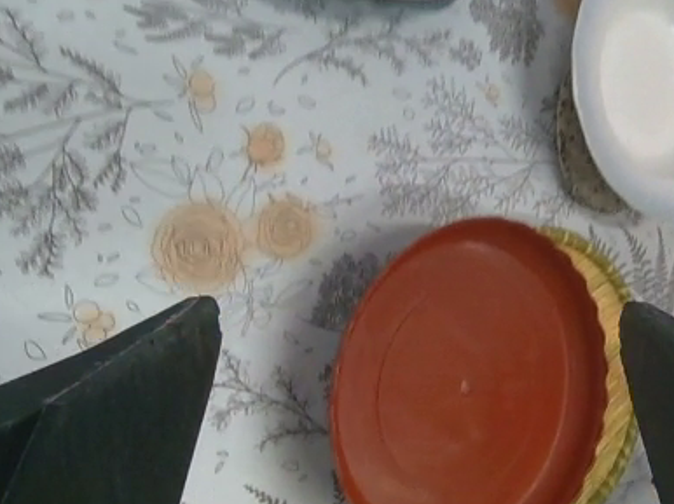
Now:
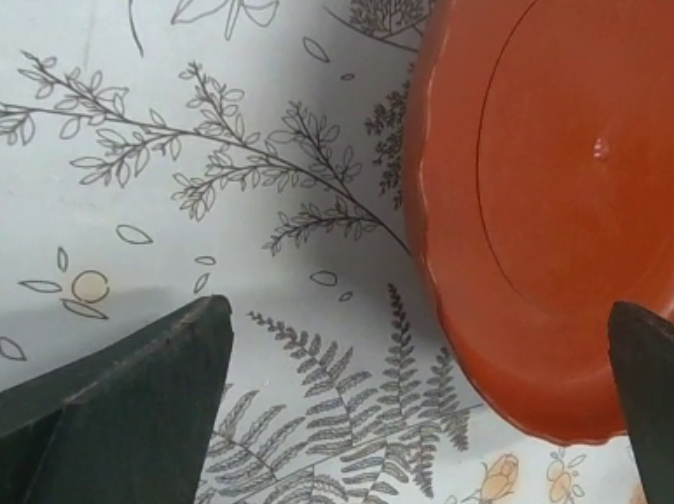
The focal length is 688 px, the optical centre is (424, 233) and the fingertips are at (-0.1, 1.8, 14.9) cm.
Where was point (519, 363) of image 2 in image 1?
out of view
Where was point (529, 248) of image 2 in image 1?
[415, 450]
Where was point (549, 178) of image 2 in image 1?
[428, 407]
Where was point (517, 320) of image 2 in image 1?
[411, 497]
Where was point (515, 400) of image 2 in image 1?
out of view
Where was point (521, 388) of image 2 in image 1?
out of view
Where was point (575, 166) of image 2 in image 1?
[447, 401]
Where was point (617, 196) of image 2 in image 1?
[480, 417]
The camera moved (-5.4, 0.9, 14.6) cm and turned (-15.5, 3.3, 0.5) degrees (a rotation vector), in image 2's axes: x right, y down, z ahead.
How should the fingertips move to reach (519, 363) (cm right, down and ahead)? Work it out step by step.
In image 1: out of view, so can't triangulate
Depth ≈ 19.7 cm
Right of the camera = (x - centre x) * depth / focal length = (519 - 424) * 19.7 / 688 = 2.7 cm
Down from the camera = (y - centre y) * depth / focal length = (363 - 233) * 19.7 / 688 = 3.7 cm
From the fingertips = (right, down, depth) - fingertips = (2.7, 3.7, 19.7) - (-0.1, 1.8, 14.9) = (2.8, 1.9, 4.8) cm
Would closing now pinch that exact spot? no
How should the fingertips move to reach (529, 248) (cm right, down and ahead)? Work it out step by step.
In image 1: (415, 450)
Lens distortion: small
Without the rotation = (415, 450) rotated by (15.5, -3.3, -0.5) degrees = (377, 258)
Shift in x = 377 - 529 = -152 px
Pixels from centre = 377 - 424 = -47 px
Depth = (focal length * move right - pixels from centre * move ahead) / shift = (688 * (-5.4) - (-47) * 14.6) / (-152) = (-3715.2 - (-686.2)) / (-152) = -3029 / (-152) = 19.9 cm
Right of the camera = (x - centre x) * depth / focal length = (529 - 424) * 19.9 / 688 = 3.0 cm
Down from the camera = (y - centre y) * depth / focal length = (248 - 233) * 19.9 / 688 = 0.4 cm
From the fingertips = (right, down, depth) - fingertips = (3.0, 0.4, 19.9) - (-0.1, 1.8, 14.9) = (3.1, -1.4, 5.0) cm
Would closing now pinch that exact spot? no
